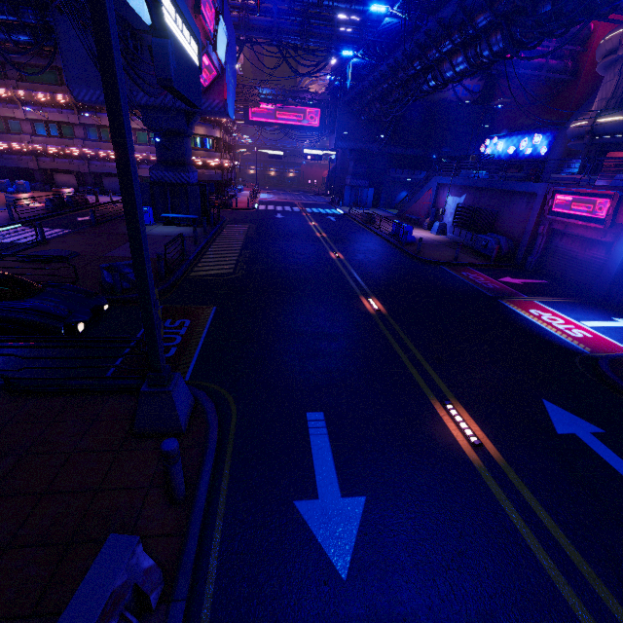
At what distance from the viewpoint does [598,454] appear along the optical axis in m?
6.06

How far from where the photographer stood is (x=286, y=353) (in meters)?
8.50

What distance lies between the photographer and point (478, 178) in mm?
23297

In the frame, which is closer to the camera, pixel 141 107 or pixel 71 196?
pixel 141 107

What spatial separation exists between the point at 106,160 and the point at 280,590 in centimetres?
4296

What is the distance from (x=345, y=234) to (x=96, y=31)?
74.9ft

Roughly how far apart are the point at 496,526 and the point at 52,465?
6809 millimetres

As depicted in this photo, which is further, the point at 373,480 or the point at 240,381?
the point at 240,381

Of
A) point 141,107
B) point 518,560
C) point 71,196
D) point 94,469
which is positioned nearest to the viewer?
point 518,560

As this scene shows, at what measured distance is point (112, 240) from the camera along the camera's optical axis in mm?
17312

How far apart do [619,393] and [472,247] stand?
1697 centimetres

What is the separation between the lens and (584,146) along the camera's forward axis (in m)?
22.2

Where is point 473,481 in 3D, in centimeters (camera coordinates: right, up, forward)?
(276, -289, 531)

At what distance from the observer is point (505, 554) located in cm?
430

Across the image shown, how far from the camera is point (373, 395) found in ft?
23.5

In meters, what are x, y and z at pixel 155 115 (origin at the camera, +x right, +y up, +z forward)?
(-10.40, 13.06, 20.73)

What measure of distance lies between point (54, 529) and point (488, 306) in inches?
559

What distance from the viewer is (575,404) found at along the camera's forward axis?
7418 mm

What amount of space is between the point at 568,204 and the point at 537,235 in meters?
3.26

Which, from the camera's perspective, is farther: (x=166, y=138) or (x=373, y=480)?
(x=166, y=138)

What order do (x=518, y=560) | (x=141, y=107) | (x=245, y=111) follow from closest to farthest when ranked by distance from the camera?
(x=518, y=560) < (x=141, y=107) < (x=245, y=111)

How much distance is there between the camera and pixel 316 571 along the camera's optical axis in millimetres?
3949

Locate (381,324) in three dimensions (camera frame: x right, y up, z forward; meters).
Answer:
(2.37, -0.45, 10.59)
